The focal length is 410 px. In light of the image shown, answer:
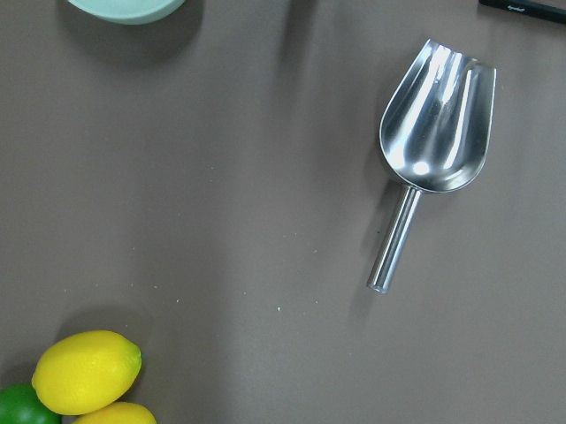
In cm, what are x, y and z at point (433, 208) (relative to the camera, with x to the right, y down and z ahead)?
(14.5, -0.2, 39.6)

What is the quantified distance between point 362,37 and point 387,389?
1.123 ft

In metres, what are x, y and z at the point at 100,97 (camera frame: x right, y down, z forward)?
(-0.171, -0.106, 0.382)

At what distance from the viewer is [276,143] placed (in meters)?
0.389

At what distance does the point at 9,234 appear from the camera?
384mm

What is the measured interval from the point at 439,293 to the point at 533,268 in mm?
96

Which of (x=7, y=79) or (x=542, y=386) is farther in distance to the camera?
(x=542, y=386)

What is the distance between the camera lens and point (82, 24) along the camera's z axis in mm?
378

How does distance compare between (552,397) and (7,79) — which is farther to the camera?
(552,397)

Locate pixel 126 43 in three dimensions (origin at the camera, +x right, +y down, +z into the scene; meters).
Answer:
(-0.147, -0.156, 0.380)

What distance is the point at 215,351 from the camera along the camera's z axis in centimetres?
39.5

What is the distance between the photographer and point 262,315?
395 millimetres

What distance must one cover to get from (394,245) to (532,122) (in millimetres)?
194

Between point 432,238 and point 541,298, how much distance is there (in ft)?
0.410

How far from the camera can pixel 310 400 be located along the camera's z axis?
400 millimetres

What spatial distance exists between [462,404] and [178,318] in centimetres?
29.2

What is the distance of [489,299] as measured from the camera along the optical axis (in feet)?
1.317

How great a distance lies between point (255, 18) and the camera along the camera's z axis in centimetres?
38.3

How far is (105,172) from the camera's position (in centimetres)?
38.5

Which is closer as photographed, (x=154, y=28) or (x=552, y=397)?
(x=154, y=28)

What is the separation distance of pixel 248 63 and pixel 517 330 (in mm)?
370
